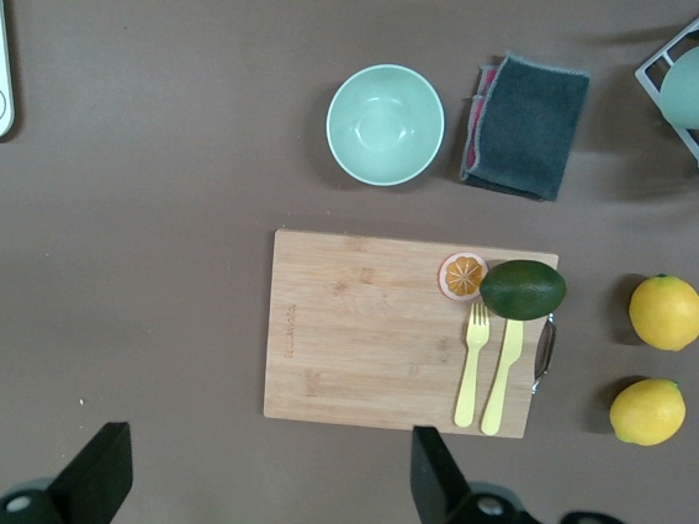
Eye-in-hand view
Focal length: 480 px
- Tell me how the hand must move, in its own frame, to be at the orange slice near x=461, y=273.
[A] left by 19.1 cm; up by 0.4 cm; forward by 38.5 cm [B] right by 19.1 cm; up by 0.4 cm; forward by 38.5 cm
- B
- Is the cutting board near x=366, y=350 beyond where the jaws end up after a 16 cm advance along their pointing direction?
[A] No [B] Yes
- B
